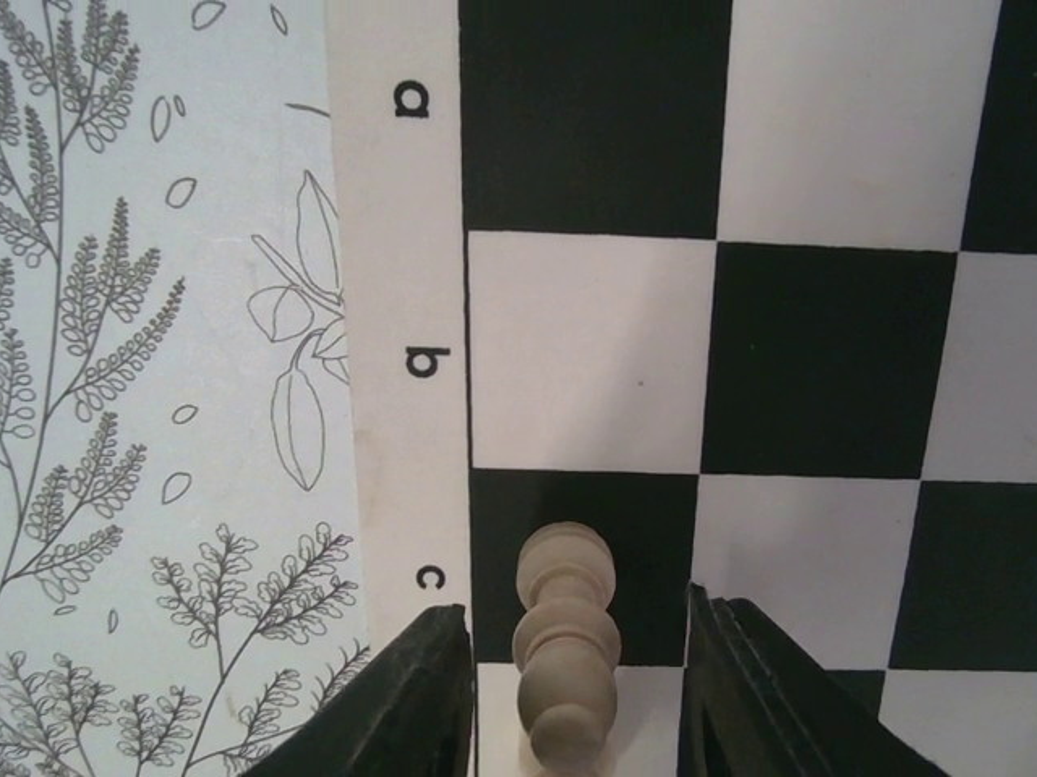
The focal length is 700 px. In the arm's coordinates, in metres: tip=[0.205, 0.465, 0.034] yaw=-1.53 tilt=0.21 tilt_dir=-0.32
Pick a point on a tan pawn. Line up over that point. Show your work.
Tan pawn: pixel (566, 640)
Going straight down, the gripper lands at: (595, 641)
Error right in the picture: about -0.004 m
Error up in the picture: about 0.003 m
Picture right, in the arm's axes = (cos(yaw), sin(yaw)) = (cos(-1.53), sin(-1.53)) = (0.041, -0.999)
Picture up, in the arm's axes = (-sin(yaw), cos(yaw)) = (0.999, 0.041)
Move = error right * picture right + error up * picture up = -0.004 * (0.041, -0.999) + 0.003 * (0.999, 0.041) = (0.003, 0.004) m
New position = tip + move = (0.205, 0.465) + (0.003, 0.004) = (0.208, 0.469) m
Distance to move = sqrt(0.003^2 + 0.004^2) = 0.005 m
Lined up before the move (within 0.02 m)? 0.005 < 0.02, so yes
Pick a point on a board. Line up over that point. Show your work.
Board: pixel (804, 287)
Going straight down, the gripper lands at: (595, 641)
Error right in the picture: about 0.034 m
Error up in the picture: about 0.046 m
Picture right, in the arm's axes = (cos(yaw), sin(yaw)) = (cos(-1.53), sin(-1.53)) = (0.041, -0.999)
Picture up, in the arm's axes = (-sin(yaw), cos(yaw)) = (0.999, 0.041)
Move = error right * picture right + error up * picture up = 0.034 * (0.041, -0.999) + 0.046 * (0.999, 0.041) = (0.047, -0.032) m
New position = tip + move = (0.205, 0.465) + (0.047, -0.032) = (0.252, 0.433) m
Distance to move = sqrt(0.047^2 + (-0.032)^2) = 0.057 m
Lined up before the move (within 0.02 m)? 0.057 >= 0.02, so no
